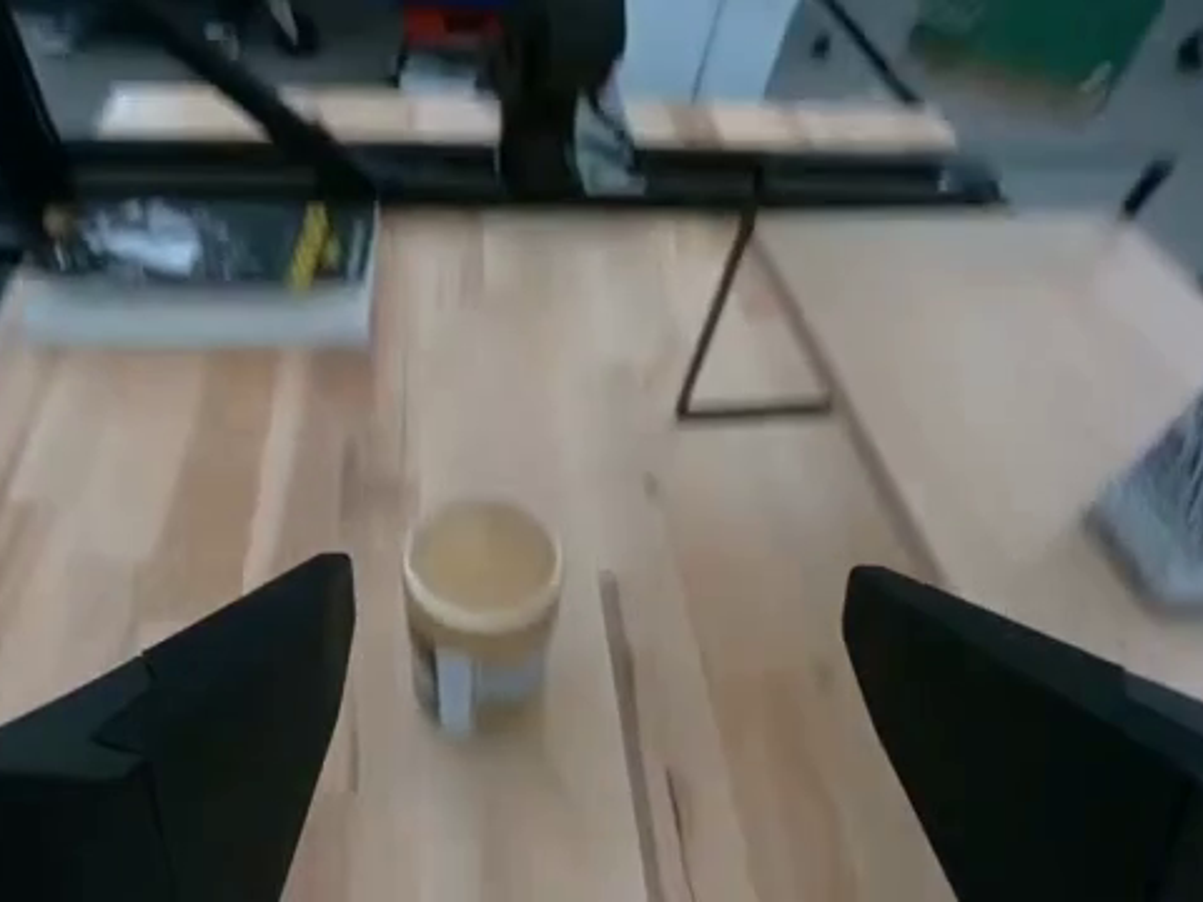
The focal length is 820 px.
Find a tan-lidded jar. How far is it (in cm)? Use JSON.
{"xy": [482, 559], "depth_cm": 29.4}
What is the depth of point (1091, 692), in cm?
7.1
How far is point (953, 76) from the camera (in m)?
2.587
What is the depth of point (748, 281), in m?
0.590
